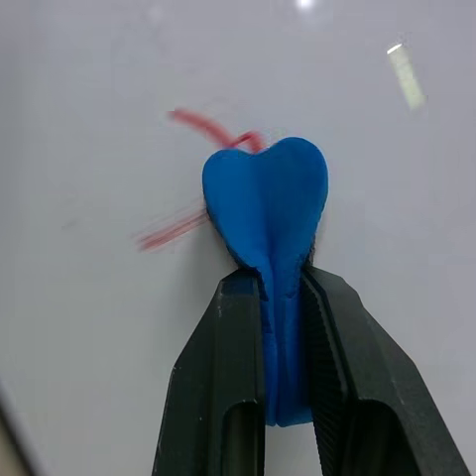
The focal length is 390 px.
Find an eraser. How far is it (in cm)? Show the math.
Pixel: (267, 208)
Edges: (260, 151), (305, 422)
Size in pixels = sqrt((305 - 260)^2 + (422 - 151)^2) = 275 px
Actual size ≈ 6.8 cm
Depth = focal length * actual size / size in pixels = 390 * 6.8 / 275 = 9.6 cm
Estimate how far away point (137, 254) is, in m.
0.12
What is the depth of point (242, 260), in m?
0.09
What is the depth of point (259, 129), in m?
0.12
